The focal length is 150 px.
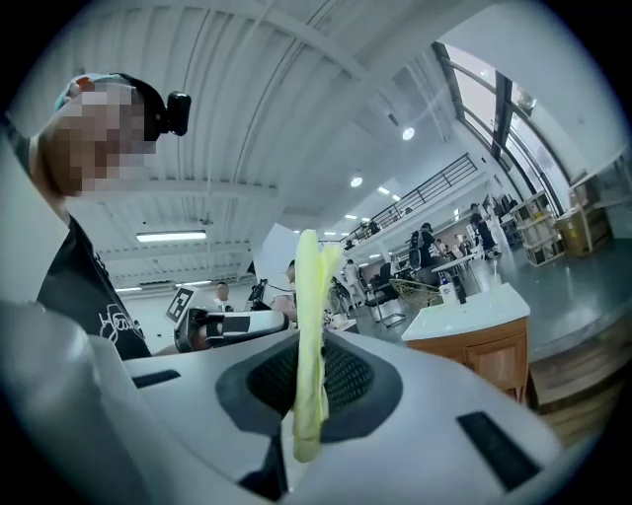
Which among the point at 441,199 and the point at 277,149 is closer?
the point at 277,149

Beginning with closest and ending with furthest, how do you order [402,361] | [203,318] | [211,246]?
[402,361], [203,318], [211,246]

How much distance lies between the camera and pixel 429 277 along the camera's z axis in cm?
176.8

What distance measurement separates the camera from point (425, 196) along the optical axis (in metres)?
4.870

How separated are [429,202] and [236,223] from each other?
20.668 feet

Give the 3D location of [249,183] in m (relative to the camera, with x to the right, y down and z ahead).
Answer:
(-0.987, -1.069, 1.994)

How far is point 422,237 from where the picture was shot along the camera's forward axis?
2.789 metres

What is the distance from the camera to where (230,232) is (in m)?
2.988

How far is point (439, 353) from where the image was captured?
51.2 cm

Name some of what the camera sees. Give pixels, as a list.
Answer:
- cloth (308, 286)

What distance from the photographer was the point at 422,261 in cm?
273.7

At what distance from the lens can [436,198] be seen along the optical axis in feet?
14.393

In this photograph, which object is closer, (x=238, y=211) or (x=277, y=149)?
(x=277, y=149)

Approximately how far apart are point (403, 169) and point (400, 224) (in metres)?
2.322

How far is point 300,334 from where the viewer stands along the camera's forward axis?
0.092 metres

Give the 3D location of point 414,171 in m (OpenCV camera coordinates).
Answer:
(3.921, -3.369, 4.847)

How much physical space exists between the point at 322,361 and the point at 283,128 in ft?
6.546

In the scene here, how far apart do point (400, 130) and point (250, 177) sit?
4.979m
